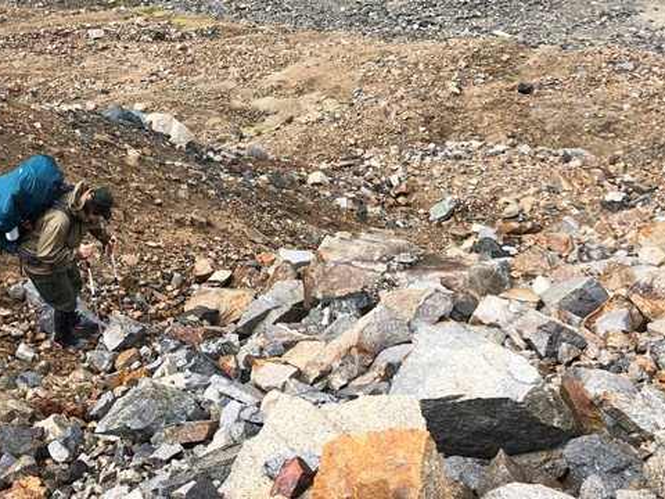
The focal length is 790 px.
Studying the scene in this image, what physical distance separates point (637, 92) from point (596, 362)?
1111cm

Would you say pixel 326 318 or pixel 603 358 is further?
pixel 326 318

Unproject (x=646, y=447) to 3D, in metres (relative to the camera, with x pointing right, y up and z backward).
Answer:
(1.90, -1.19, -4.74)

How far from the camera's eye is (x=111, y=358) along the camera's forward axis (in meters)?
6.71

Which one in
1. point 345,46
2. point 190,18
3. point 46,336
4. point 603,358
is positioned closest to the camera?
point 603,358

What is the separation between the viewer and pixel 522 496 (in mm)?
3743

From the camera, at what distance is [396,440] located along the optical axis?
3813mm

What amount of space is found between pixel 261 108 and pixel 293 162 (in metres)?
3.08

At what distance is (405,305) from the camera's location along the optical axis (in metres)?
6.69

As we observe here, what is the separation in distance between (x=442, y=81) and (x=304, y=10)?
10.2 metres

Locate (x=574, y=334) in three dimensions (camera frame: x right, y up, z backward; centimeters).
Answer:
(188, -66, -610)

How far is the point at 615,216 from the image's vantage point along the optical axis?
1164cm

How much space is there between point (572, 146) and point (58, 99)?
10357 mm

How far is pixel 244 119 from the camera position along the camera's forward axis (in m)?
15.6

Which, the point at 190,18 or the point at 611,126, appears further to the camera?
the point at 190,18

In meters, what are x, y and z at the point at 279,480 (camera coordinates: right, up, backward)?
(-0.27, -1.18, -4.04)

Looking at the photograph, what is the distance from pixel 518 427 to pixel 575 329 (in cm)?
205

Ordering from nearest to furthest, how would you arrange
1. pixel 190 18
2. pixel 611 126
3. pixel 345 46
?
1. pixel 611 126
2. pixel 345 46
3. pixel 190 18

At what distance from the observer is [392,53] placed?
675 inches

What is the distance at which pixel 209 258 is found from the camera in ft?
28.7

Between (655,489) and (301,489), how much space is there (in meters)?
1.82

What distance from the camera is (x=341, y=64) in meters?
16.9

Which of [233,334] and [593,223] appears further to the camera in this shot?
[593,223]
